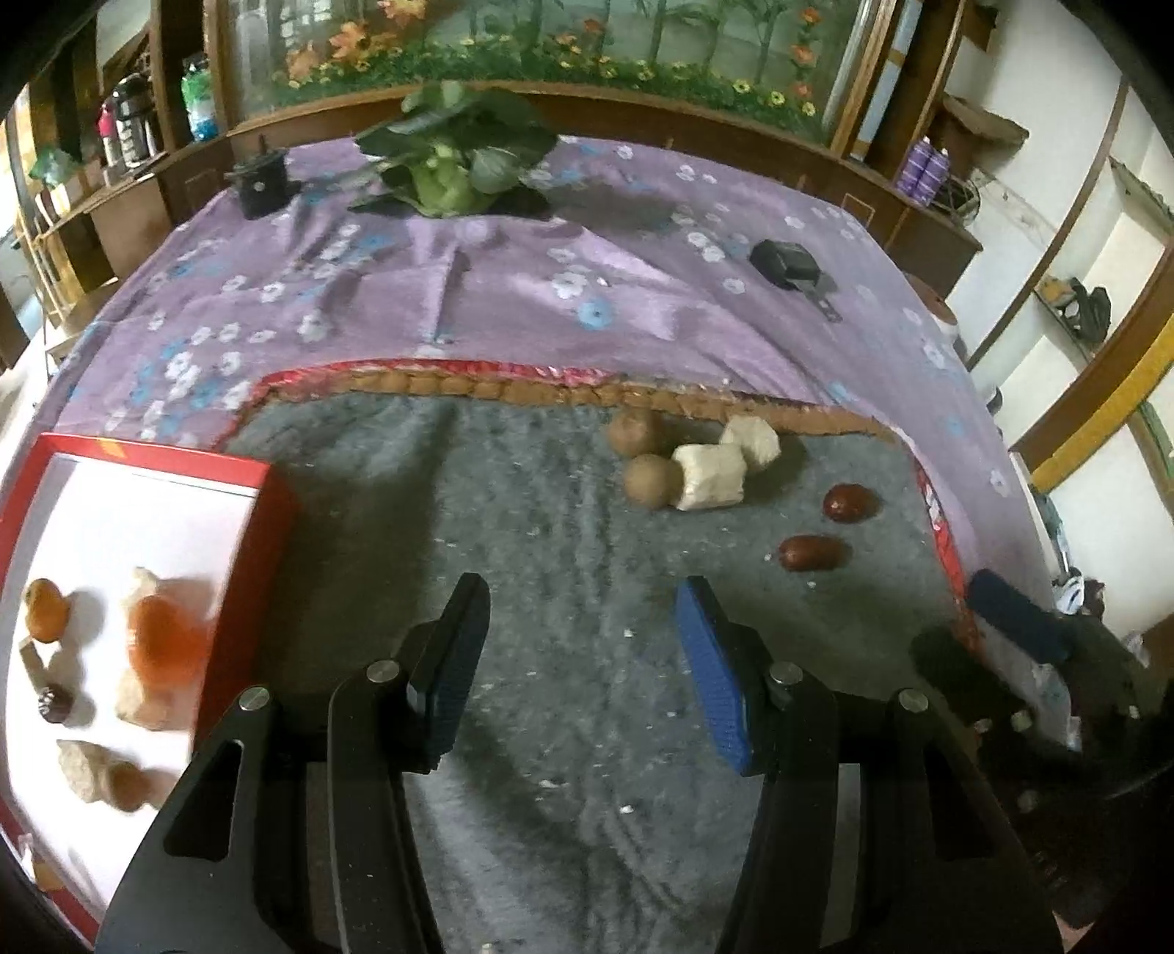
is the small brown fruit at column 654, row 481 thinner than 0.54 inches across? No
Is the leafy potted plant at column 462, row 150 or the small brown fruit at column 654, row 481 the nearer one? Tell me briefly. Should be the small brown fruit.
